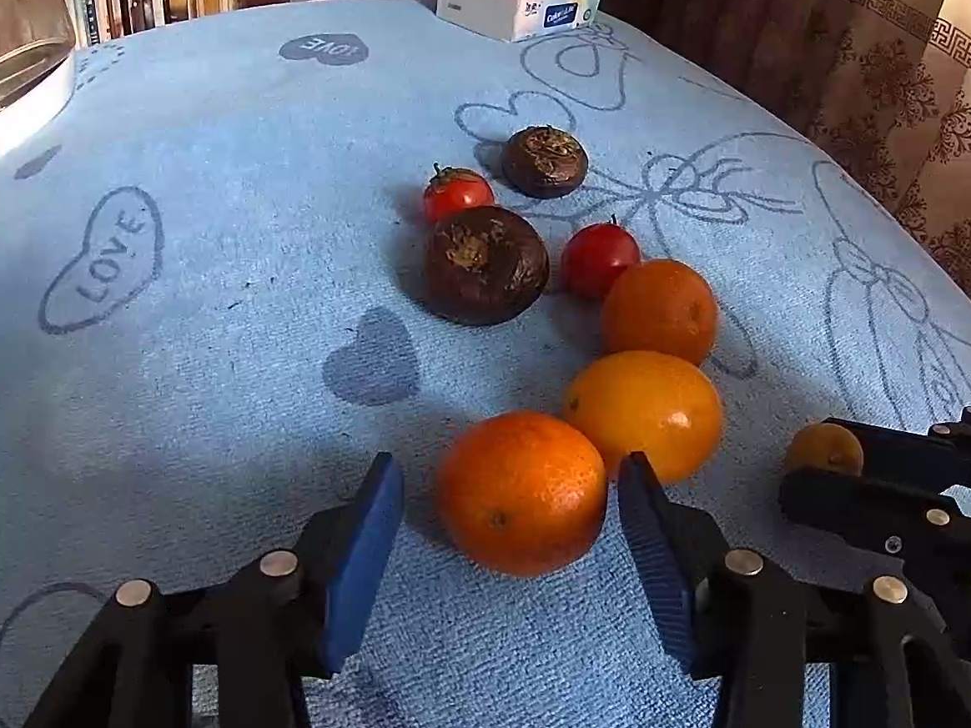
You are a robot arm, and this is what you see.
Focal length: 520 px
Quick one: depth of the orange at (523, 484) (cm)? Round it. about 10 cm
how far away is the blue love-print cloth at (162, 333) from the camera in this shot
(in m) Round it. about 0.14 m
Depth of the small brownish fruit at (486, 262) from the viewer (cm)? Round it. about 16 cm
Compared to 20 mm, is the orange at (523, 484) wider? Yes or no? yes
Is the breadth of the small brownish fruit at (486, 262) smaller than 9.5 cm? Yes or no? yes
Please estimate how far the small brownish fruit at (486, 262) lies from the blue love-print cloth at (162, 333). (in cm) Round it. about 11 cm
